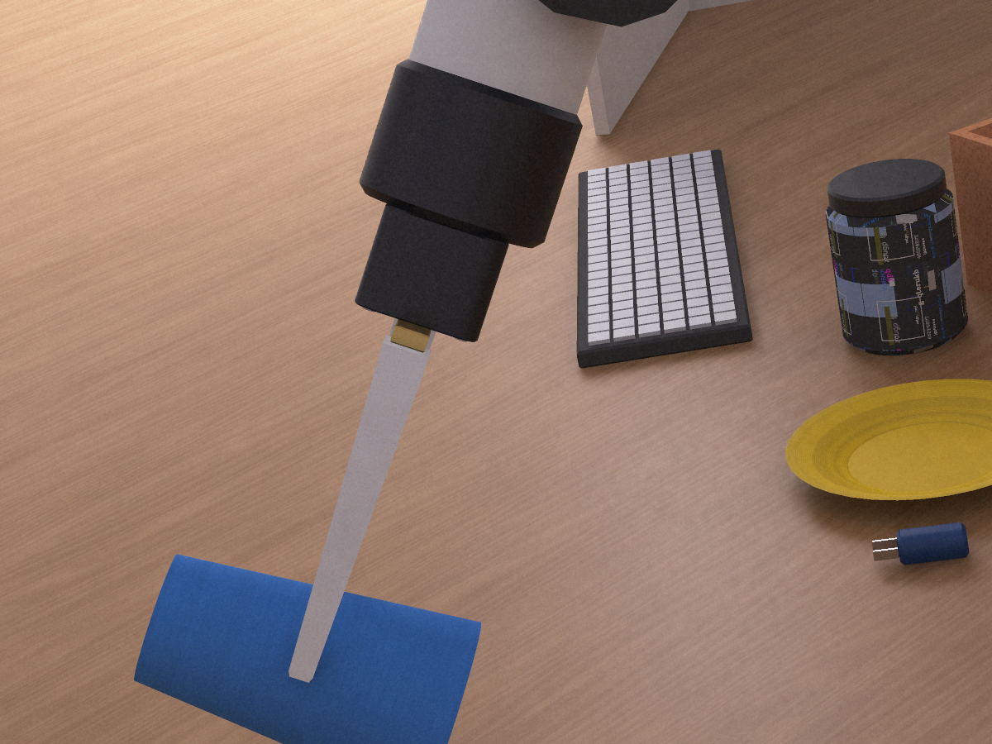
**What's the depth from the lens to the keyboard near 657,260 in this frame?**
It's about 1.98 metres away.

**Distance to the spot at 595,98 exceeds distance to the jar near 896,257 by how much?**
Roughly 0.63 metres farther from the camera.

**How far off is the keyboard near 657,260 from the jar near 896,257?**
Estimated: 0.30 metres.

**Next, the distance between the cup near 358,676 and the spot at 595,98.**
Approximately 1.54 metres.

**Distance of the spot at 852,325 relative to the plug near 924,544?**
Just about 0.34 metres.

